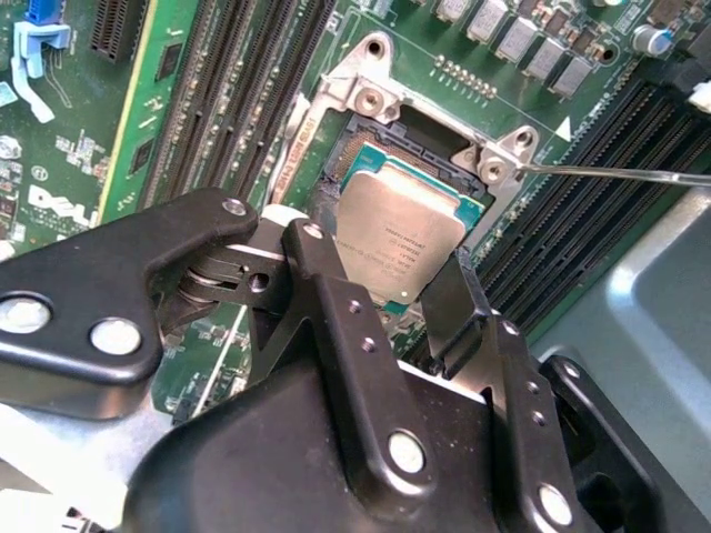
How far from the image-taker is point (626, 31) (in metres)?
0.128

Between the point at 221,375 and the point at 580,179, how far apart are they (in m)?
0.169

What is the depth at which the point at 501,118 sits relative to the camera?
14.1 centimetres

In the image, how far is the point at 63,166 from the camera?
148 mm

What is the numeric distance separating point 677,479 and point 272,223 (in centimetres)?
13.4

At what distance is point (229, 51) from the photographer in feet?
0.418

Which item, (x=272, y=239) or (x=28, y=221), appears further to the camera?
(x=28, y=221)

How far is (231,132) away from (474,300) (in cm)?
9.1

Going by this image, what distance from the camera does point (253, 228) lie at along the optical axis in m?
0.107

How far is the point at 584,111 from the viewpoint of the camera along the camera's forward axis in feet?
0.458

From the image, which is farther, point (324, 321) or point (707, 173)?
point (707, 173)

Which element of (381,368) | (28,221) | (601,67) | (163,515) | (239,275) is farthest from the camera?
(28,221)

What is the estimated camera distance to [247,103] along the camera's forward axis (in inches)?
5.29

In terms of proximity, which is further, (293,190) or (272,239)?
(293,190)

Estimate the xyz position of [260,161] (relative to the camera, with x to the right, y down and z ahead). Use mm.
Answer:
(-31, -34, 145)

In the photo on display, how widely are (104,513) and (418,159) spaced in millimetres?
124

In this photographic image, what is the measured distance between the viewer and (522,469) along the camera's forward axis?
70 millimetres

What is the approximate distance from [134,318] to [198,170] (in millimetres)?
94

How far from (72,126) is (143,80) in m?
0.053

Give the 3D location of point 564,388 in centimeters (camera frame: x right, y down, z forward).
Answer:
(5.2, 3.1, 10.8)

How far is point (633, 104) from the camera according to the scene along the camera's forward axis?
0.135 m

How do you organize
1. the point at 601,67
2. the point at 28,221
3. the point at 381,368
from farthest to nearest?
the point at 28,221, the point at 601,67, the point at 381,368

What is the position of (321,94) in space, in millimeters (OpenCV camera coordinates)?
(-10, -52, 135)
